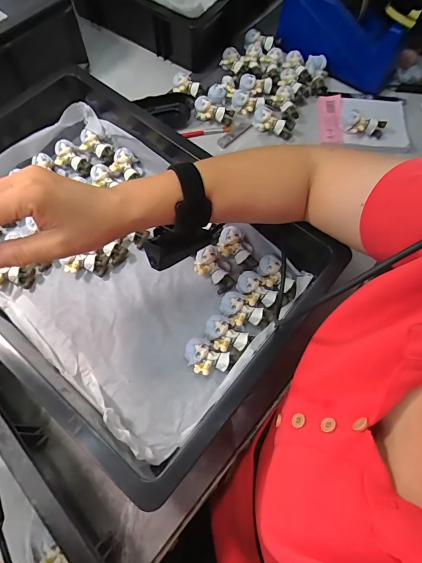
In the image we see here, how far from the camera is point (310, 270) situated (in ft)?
1.389

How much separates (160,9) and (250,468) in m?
0.603

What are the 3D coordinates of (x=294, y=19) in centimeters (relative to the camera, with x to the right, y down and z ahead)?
(11.6, -36.3, 49.2)

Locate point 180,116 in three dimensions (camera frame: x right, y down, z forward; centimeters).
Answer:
(-4.7, -25.2, 54.2)

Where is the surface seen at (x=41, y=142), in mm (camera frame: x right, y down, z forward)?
(-232, -190, 487)

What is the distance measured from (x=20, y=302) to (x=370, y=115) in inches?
20.72

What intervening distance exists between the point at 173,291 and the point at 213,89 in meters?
0.316

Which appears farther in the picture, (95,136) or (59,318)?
(95,136)

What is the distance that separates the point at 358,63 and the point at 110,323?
478 millimetres

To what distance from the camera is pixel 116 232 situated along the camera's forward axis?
0.963 ft

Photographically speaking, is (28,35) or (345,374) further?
(28,35)

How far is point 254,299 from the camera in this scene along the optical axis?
0.419m

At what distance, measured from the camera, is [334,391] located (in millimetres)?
276

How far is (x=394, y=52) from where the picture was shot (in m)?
0.496

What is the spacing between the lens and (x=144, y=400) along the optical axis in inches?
15.41

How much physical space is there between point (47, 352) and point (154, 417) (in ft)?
0.465

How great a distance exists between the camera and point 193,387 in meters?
0.397

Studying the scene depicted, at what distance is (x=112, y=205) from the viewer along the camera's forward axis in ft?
0.959

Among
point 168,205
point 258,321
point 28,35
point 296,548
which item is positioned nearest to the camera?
point 296,548

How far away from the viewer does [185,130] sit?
543mm

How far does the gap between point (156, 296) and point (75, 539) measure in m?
0.250

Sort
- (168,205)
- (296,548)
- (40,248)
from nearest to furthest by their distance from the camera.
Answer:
(296,548), (40,248), (168,205)

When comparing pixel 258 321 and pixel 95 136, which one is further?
pixel 95 136
